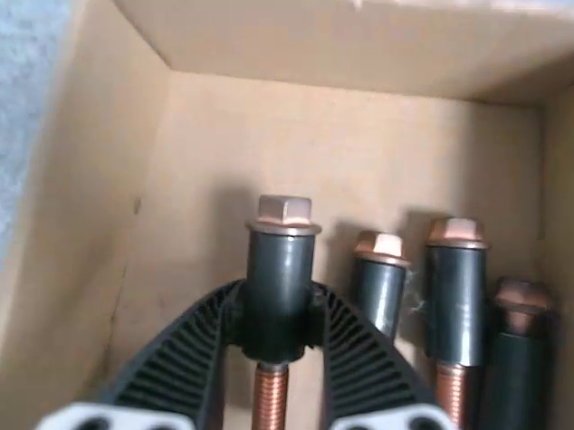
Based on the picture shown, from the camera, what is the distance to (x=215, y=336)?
0.097 metres

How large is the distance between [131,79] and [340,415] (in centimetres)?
11.8

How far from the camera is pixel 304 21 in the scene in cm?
11.5

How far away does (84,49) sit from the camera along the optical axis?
0.372 feet

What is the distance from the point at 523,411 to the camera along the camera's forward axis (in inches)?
4.46

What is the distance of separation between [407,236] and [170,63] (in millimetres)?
107

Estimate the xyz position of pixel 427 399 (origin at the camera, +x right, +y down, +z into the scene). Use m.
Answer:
(0.028, 0.036, 0.080)

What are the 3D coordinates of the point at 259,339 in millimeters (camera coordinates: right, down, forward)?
(-7, 33, 108)

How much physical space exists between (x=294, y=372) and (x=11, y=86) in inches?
6.23

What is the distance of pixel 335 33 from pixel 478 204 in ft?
0.244

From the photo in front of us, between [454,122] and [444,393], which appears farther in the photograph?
[454,122]

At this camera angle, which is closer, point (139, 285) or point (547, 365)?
point (547, 365)

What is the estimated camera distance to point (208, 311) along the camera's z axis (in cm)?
10.5

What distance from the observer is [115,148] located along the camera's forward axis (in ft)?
0.433

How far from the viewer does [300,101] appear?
15.2 cm

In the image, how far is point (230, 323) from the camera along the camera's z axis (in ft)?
0.354

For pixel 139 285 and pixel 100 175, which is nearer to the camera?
pixel 100 175

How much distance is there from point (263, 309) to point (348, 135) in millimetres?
73

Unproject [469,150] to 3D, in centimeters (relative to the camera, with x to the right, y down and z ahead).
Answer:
(6.4, -2.3, 14.3)

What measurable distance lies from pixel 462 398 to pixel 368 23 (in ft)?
0.366

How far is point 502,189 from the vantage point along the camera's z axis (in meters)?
0.139
